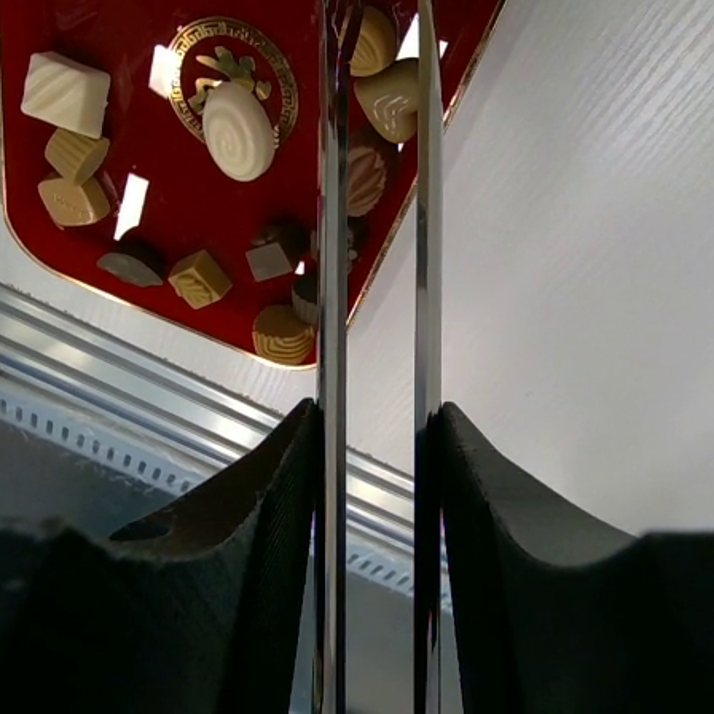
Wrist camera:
Operator: If this image were rotated 180 degrees, which side of the gripper would the tan cube at pixel (198,276) be on, right or left?
Robot: Right
Operator: In a horizontally flipped print of this photo, which half, right or left, should you tell a friend to check for the tan cube at pixel (198,276)?
Robot: Right
